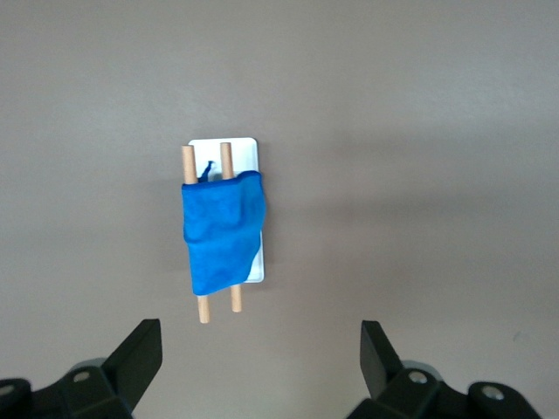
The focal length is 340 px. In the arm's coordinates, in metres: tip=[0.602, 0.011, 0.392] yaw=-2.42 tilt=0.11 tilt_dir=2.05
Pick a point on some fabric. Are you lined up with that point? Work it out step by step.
Fabric: at (224, 211)
Where the gripper would land: (282, 203)
Error right in the picture ~ -0.072 m
Error up in the picture ~ 0.010 m (measured in the arm's xy plane; from this camera angle, the point appears below the landing spot)
Picture right, in the arm's axes = (cos(yaw), sin(yaw)) = (cos(-2.42), sin(-2.42)) = (-0.751, -0.661)
Picture up, in the arm's axes = (-sin(yaw), cos(yaw)) = (0.661, -0.751)
Move = error right * picture right + error up * picture up = -0.072 * (-0.751, -0.661) + 0.010 * (0.661, -0.751) = (0.061, 0.040) m
Goal = tip + move = (0.602, 0.011) + (0.061, 0.040) = (0.663, 0.051) m
Length of the move = sqrt(0.061**2 + 0.040**2) = 0.073 m
Lined up (within 0.02 m)? 0.073 >= 0.02, so no
